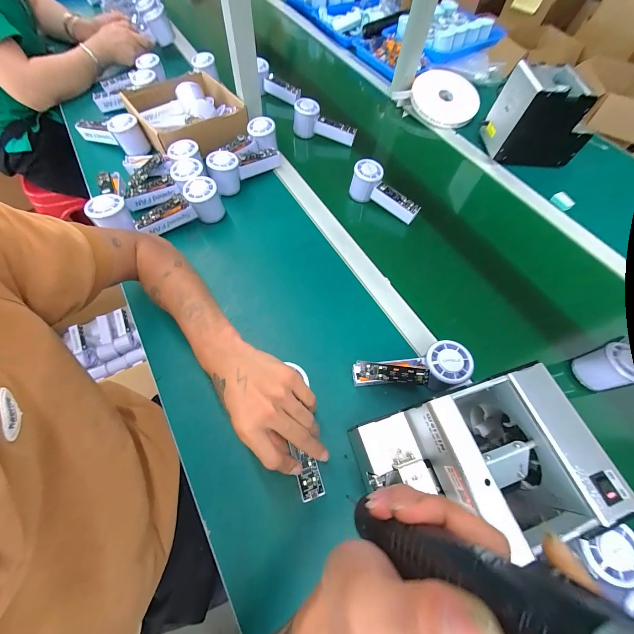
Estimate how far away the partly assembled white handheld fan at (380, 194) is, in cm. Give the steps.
Edge pixels: (352, 177), (419, 208)
Actual size ≈ 14.9 cm
Apparent size = √((419 − 352)² + (208 − 177)²) = 74 px
Focal length ≈ 270 px
Depth = focal length × actual size / apparent size = 270 × 14.9 / 74 = 54.4 cm
